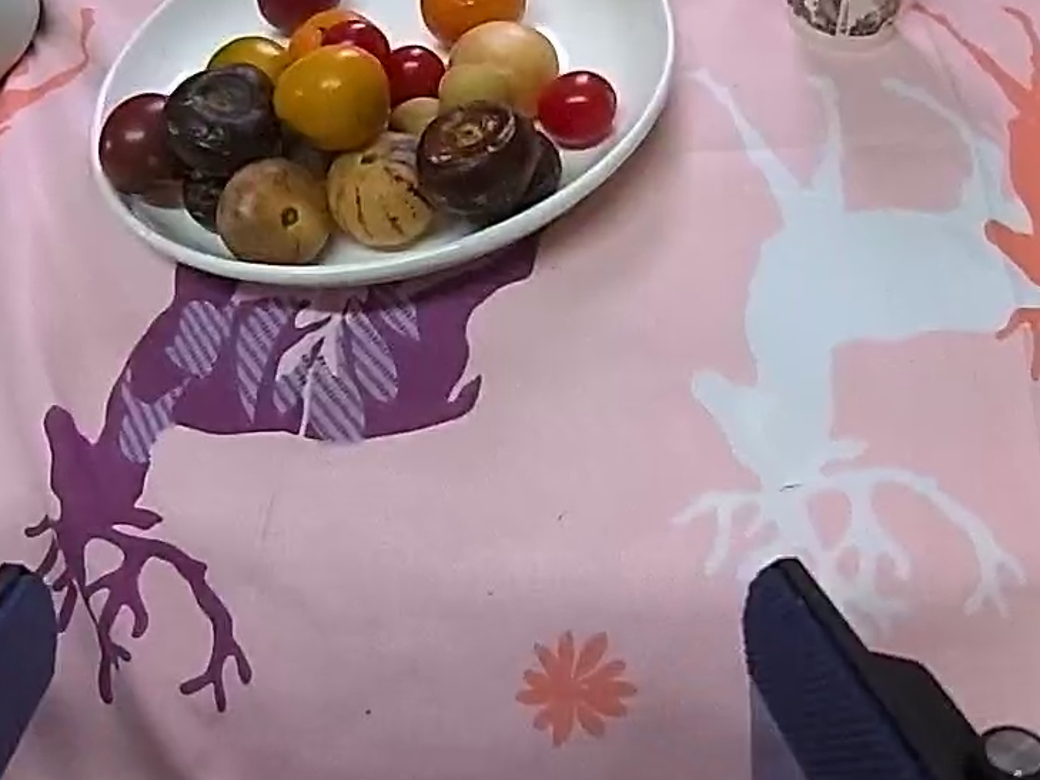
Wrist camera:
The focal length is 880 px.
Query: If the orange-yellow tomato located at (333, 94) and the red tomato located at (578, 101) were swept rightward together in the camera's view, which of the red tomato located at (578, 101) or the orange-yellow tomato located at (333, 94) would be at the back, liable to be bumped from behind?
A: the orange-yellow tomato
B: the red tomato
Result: A
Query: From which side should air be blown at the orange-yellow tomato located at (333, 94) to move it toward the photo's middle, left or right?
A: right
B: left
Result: B
